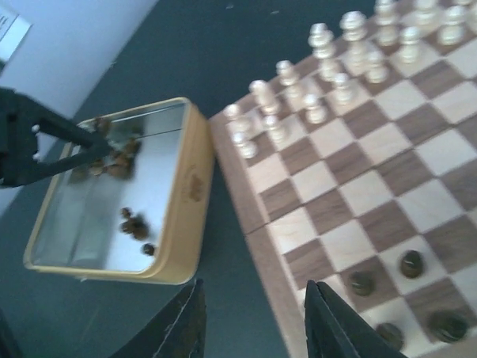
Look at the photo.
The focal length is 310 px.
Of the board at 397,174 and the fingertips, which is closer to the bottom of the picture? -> the fingertips
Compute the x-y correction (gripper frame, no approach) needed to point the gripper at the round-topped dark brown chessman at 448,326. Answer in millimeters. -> right 106, down 67
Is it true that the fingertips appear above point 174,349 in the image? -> yes
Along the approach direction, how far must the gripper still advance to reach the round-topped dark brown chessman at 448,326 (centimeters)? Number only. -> 4.7
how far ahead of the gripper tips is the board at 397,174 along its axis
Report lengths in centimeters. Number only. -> 13.9
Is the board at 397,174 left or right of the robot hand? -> right
